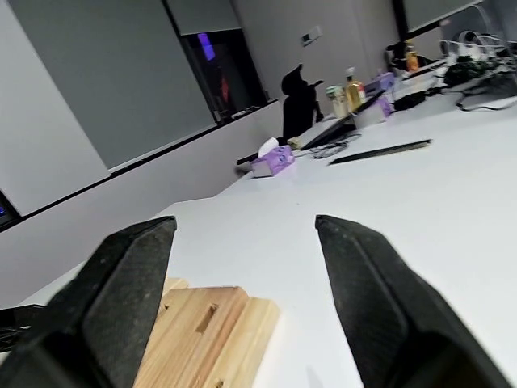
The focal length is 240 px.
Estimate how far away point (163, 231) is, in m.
0.09
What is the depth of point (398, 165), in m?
0.47
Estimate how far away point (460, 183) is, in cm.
33.9
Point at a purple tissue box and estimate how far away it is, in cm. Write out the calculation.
Pixel: (279, 158)
Edges: (254, 174), (291, 152)
Size in the image = √((291 − 254)² + (174 − 152)²) = 43 px
True size ≈ 14.1 cm
Depth = focal length × true size / size in the image = 240 × 14.1 / 43 = 78.7 cm
